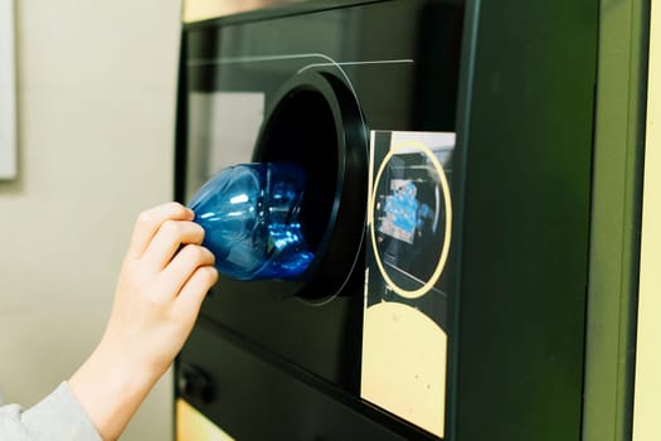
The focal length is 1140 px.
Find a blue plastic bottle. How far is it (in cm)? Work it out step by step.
Pixel: (254, 221)
Edge pixels: (234, 166), (276, 277)
Span in the image = √((276 − 234)² + (277 − 166)²) = 119 px
Real span ≈ 9.2 cm
Depth = focal length × real span ÷ span in the image = 1140 × 9.2 ÷ 119 = 88.1 cm
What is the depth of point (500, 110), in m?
0.722
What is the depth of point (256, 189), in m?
0.888
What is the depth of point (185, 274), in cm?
81.6
